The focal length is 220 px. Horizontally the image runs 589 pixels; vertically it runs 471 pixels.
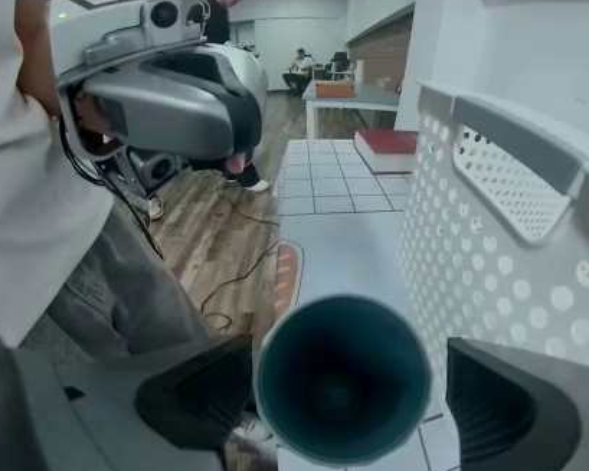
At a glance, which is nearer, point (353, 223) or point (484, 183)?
point (484, 183)

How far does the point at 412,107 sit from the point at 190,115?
3.983ft

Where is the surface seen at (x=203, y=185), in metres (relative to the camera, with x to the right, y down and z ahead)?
(-0.808, -0.432, 1.856)

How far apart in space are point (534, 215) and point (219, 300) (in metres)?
1.152

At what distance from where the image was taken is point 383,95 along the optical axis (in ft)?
4.311

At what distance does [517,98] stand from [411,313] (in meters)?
0.810

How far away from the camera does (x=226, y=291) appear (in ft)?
3.472

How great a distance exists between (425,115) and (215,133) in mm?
153

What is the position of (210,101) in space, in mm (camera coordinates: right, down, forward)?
(-34, -50, 74)

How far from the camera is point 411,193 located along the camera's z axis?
0.604 feet

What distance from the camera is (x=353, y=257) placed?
0.877 ft

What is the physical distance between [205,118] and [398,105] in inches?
59.72

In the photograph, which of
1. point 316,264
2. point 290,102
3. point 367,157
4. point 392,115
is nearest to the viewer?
point 316,264

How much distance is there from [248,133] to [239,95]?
16mm

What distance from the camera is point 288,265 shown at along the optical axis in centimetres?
26.6

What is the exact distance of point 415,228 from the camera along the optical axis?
184 millimetres

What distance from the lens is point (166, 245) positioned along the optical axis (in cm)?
135.3

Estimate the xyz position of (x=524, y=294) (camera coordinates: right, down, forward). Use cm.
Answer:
(10.1, 2.9, 5.9)

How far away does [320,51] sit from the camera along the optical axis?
392.5 cm

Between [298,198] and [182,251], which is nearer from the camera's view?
[298,198]

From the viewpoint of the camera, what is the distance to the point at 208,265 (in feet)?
3.918

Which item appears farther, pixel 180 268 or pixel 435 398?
pixel 180 268

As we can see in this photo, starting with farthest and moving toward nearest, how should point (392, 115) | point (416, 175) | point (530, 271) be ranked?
point (392, 115) > point (416, 175) > point (530, 271)
